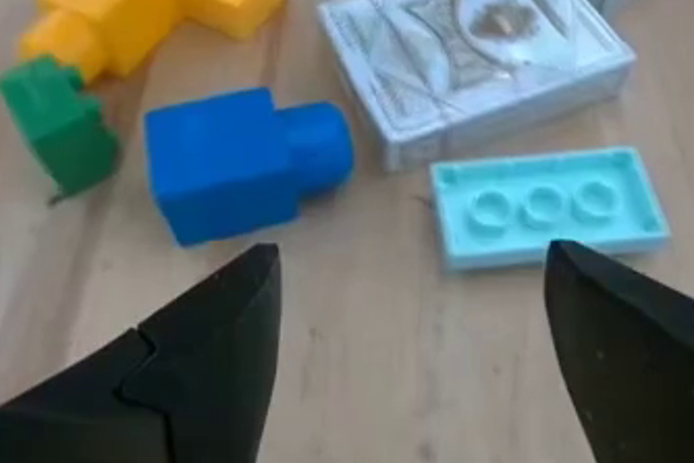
**Would telling the robot to swing its gripper leftward in the camera frame send it away from it or toward it, with respect to the flat light-blue brick @ column 541, row 208?**
Away from it.

**Suppose the photo is turned upside down. Does the flat light-blue brick @ column 541, row 208 end up nearer the top than the white card @ column 478, row 38?**
Yes.

